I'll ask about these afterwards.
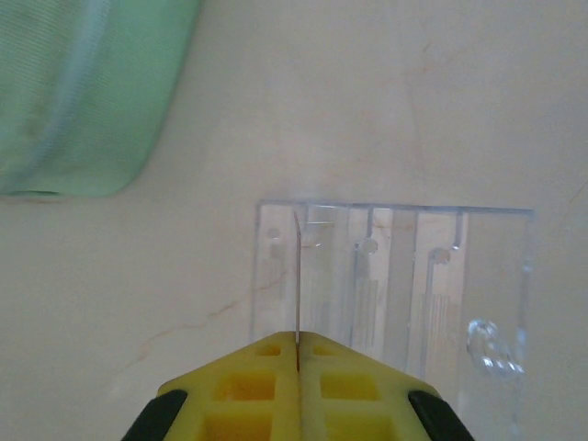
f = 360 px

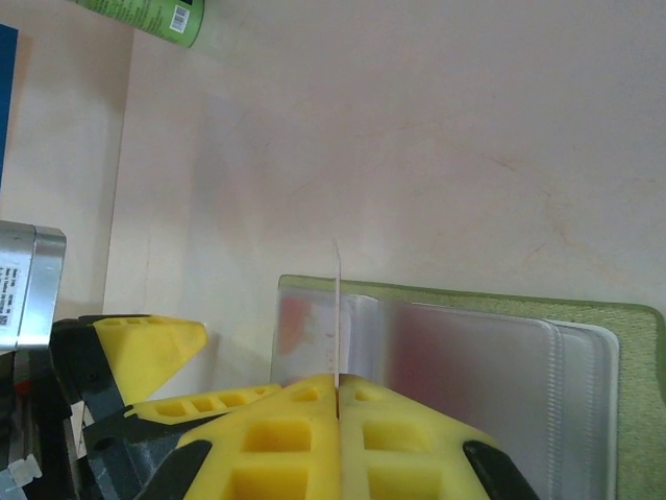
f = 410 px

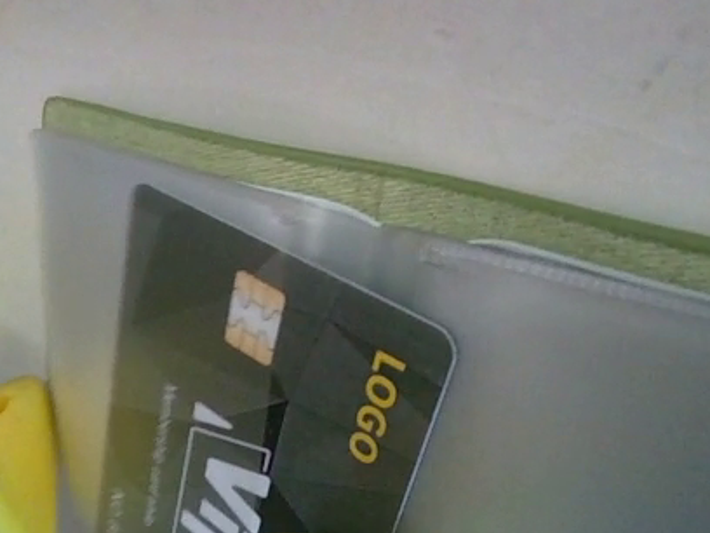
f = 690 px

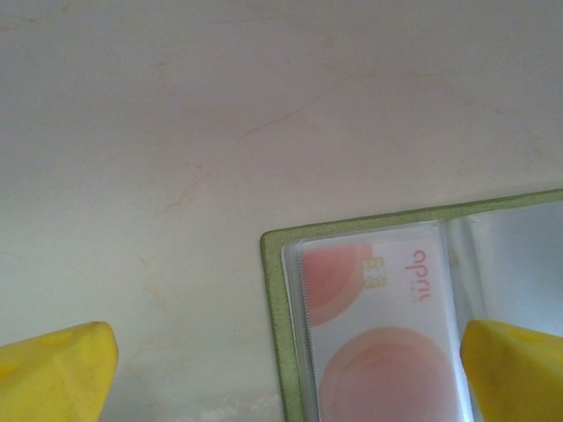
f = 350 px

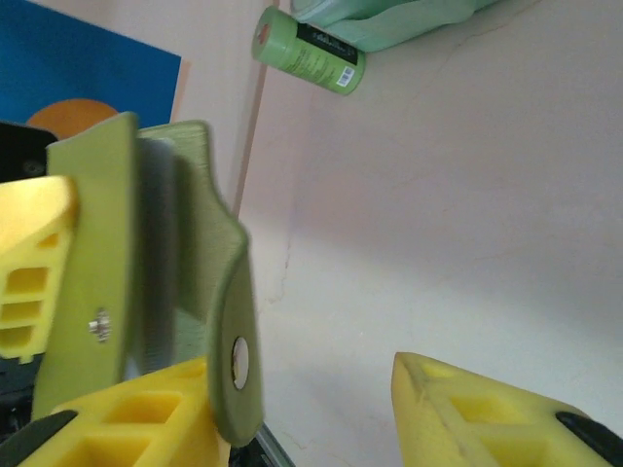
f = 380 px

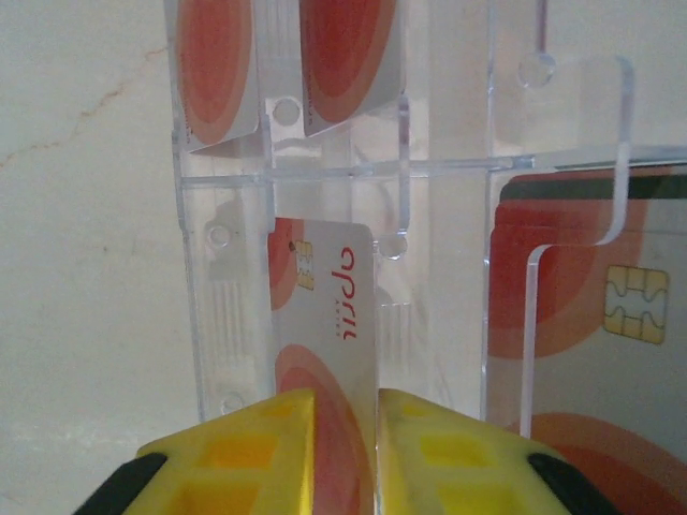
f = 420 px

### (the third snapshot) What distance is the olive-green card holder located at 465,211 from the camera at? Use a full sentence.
The olive-green card holder located at 465,211 has a depth from the camera of 8.4 cm.

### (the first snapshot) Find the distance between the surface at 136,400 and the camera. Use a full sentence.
The surface at 136,400 lies at roughly 22.2 cm from the camera.

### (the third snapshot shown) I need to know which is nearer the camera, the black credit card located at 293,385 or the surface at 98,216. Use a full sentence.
Looking at the black credit card located at 293,385 and the surface at 98,216, the camera sits closer to the black credit card located at 293,385.

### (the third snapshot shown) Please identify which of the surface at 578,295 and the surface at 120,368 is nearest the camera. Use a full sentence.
Comparing the surface at 578,295 with the surface at 120,368, the nearer to the camera is the surface at 578,295.

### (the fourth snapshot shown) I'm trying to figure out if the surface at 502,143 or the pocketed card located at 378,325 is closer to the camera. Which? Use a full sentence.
When the surface at 502,143 and the pocketed card located at 378,325 are compared by distance to the camera, the closer is the pocketed card located at 378,325.

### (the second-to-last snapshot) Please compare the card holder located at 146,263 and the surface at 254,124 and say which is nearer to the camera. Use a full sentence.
Looking at the card holder located at 146,263 and the surface at 254,124, the camera sits closer to the card holder located at 146,263.

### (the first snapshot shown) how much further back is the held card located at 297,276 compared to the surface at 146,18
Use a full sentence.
The additional distance from the camera to the held card located at 297,276, beyond the surface at 146,18, is 5.5 cm.

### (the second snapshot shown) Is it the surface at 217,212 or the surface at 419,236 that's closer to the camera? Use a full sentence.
In the depth comparison of the surface at 217,212 and the surface at 419,236, the closer one is the surface at 419,236.

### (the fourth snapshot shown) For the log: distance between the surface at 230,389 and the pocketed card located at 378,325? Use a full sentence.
The direct distance between the surface at 230,389 and the pocketed card located at 378,325 works out to 6.3 cm.

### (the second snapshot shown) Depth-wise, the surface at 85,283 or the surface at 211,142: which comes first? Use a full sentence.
Of the two, the surface at 85,283 and the surface at 211,142, the one nearest the camera is the surface at 211,142.

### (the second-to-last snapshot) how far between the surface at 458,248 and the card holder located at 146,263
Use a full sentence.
The card holder located at 146,263 lies at a distance from the surface at 458,248 of about 22.2 cm.

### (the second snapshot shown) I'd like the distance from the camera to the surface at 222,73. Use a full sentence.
From where the picture was taken, the surface at 222,73 is about 30.2 cm away.

